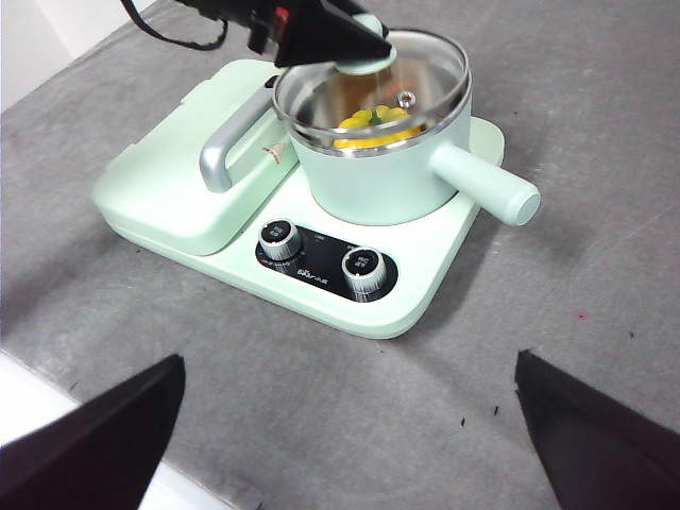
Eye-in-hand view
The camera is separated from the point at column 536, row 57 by 61.3 cm.
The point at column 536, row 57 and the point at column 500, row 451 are 49.3 cm apart.
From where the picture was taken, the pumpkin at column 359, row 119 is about 38.2 cm away.
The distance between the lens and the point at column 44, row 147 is 70.3 cm.
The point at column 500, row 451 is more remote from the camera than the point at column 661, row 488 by 26.6 cm.
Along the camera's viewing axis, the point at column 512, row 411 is 35.3 cm out.
